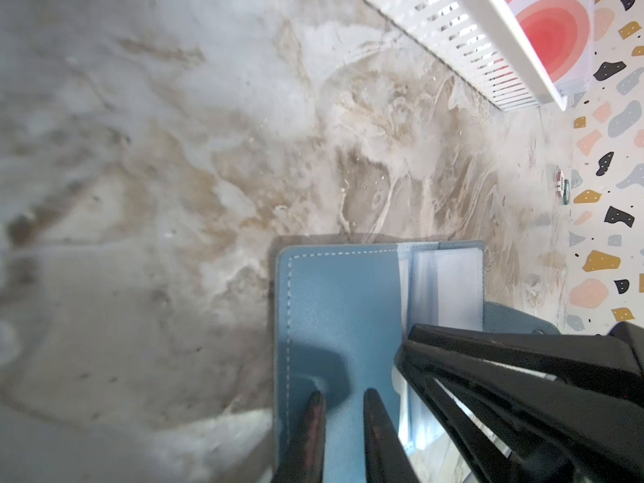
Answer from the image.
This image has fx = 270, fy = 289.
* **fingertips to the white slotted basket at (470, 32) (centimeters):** 16.0
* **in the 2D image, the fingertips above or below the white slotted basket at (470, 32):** below
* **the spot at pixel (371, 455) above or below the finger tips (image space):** below
